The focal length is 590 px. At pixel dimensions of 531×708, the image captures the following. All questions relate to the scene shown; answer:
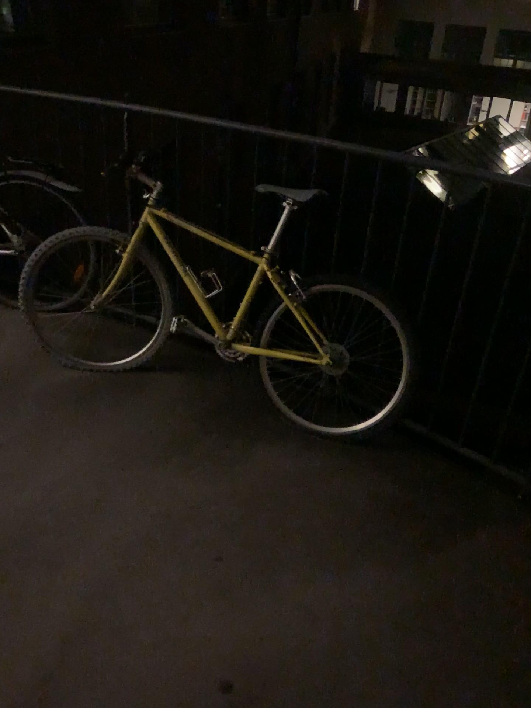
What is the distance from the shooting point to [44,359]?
2627mm

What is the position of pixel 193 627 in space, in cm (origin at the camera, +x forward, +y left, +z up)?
(155, 19, -74)

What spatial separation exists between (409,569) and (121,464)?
101 cm

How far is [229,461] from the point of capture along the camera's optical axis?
2.12 m

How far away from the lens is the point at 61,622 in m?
1.55

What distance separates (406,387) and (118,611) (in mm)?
1213

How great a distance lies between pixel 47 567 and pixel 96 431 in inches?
24.2

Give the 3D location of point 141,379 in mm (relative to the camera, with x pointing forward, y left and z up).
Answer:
(2523, 525, -139)

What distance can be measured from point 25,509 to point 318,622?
97 cm

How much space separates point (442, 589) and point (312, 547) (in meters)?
0.39

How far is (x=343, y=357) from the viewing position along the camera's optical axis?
7.43 feet

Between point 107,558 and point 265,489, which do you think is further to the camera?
point 265,489

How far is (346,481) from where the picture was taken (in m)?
2.06

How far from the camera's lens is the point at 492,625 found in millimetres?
1602

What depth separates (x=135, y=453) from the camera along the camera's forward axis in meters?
2.12

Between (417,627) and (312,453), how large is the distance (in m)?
0.73

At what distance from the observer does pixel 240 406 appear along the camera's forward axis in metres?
2.39

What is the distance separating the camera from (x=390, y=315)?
2.13m

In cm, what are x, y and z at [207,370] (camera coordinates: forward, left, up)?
(260, 25, -11)

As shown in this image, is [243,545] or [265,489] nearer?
[243,545]
